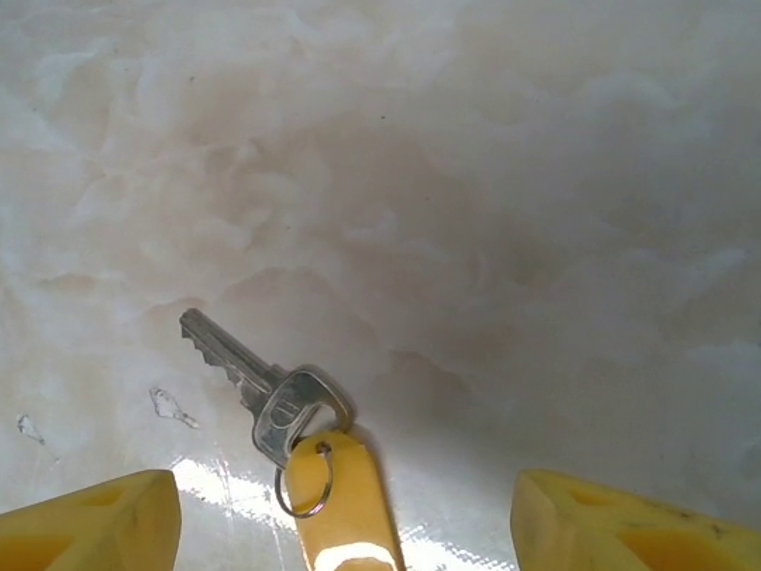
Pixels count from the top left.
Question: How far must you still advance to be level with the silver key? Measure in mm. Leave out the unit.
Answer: 43

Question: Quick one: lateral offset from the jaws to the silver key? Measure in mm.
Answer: left 16

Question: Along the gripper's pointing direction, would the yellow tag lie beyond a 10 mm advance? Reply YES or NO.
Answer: YES.

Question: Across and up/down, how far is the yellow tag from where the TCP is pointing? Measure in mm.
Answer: right 1 and down 38

